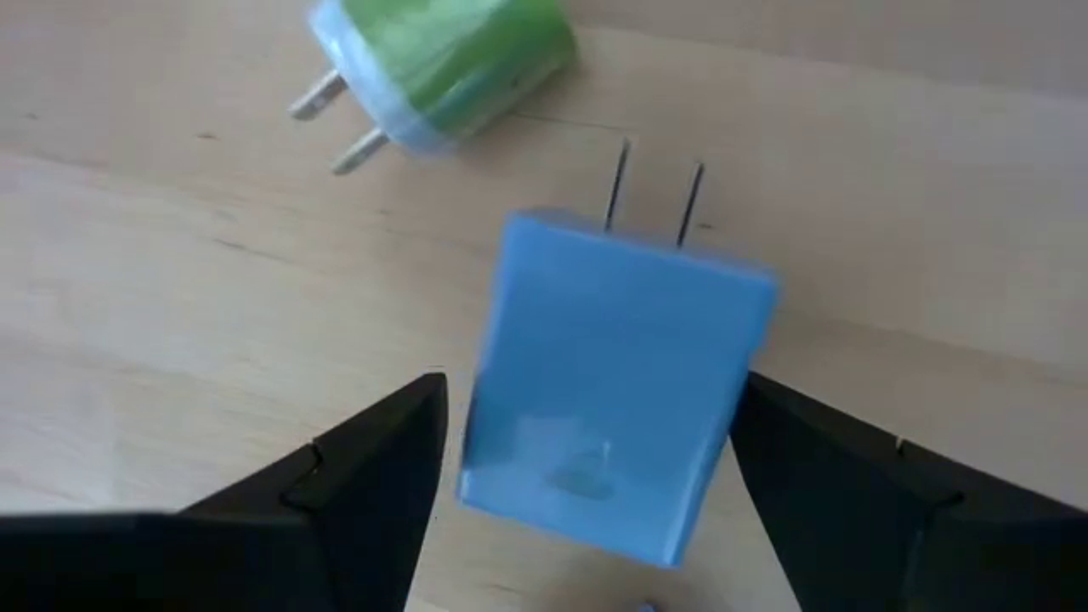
Seen from the camera, in which direction would pushing the green-and-white plug sideways first bring it nearer to the pale blue plug block at <621, 315>: left or right?
Answer: Right
Which way would a fan aimed from the green-and-white plug at the pale blue plug block at <621, 315> push the air, left or right as seen by the camera?
Answer: Right
